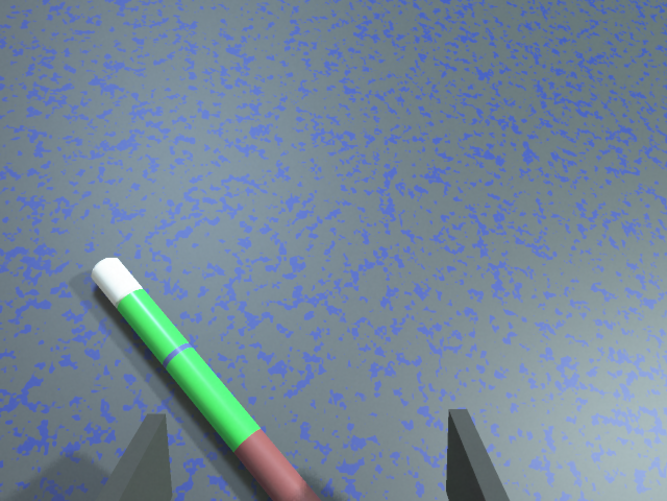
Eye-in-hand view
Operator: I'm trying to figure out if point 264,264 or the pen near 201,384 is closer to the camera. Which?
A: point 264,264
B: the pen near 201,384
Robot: B
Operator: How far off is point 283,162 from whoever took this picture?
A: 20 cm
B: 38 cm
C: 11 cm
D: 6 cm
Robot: A
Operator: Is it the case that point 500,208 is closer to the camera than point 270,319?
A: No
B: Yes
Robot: A
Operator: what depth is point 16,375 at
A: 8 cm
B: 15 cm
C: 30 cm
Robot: B
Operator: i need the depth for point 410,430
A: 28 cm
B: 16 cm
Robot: B
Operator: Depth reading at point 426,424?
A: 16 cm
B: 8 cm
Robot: A
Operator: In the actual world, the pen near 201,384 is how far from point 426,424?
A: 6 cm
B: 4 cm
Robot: A
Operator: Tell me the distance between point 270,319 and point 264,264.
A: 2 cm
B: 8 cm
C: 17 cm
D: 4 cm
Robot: A
